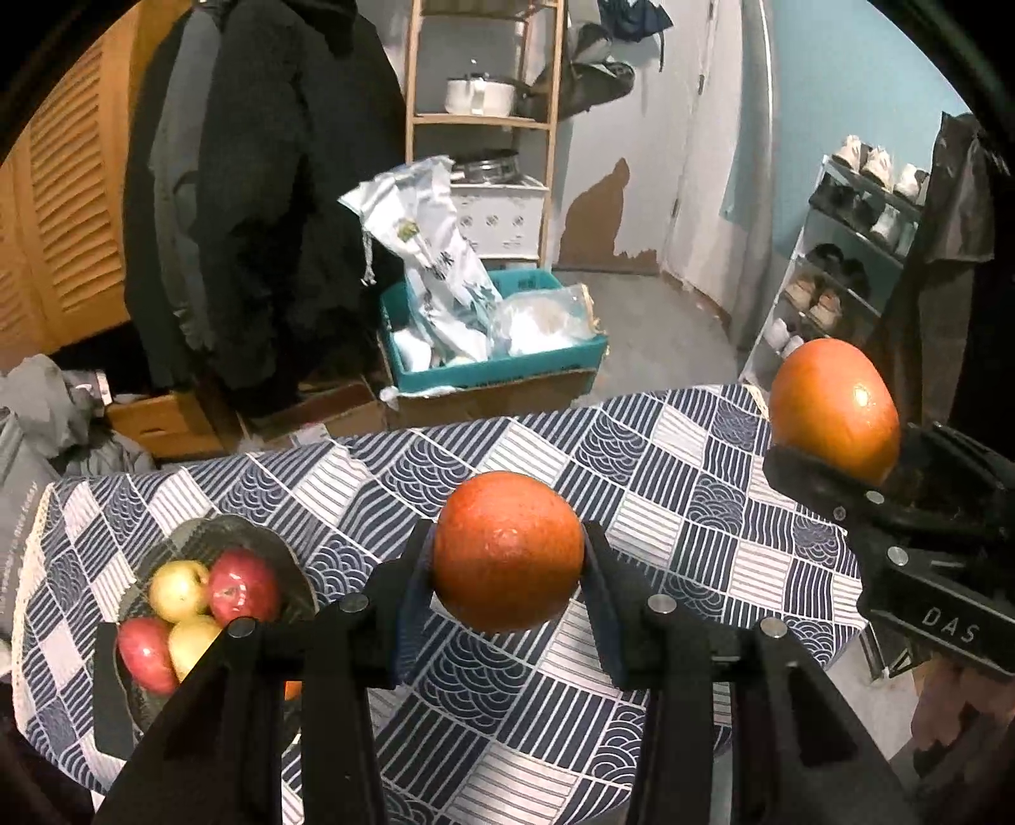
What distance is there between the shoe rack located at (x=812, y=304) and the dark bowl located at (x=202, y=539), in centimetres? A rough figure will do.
144
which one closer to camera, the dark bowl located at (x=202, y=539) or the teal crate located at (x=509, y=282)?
dark bowl
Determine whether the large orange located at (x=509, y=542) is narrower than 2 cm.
no
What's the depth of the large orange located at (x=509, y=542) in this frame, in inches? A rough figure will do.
4
